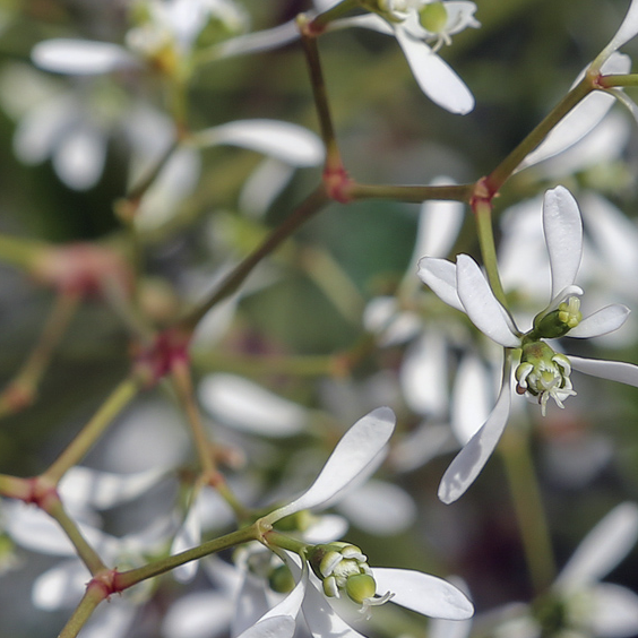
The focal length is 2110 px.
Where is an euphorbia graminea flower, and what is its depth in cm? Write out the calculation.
Location: (534, 339)
Edge pixels: (451, 501), (572, 197)
Span in pixels = √((572 − 451)² + (501 − 197)²) = 327 px
True span ≈ 1.4 cm
Depth = focal length × true span ÷ span in pixels = 2110 × 1.4 ÷ 327 = 9.0 cm
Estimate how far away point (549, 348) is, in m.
0.095
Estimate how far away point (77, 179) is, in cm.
13.9
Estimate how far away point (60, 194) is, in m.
0.142
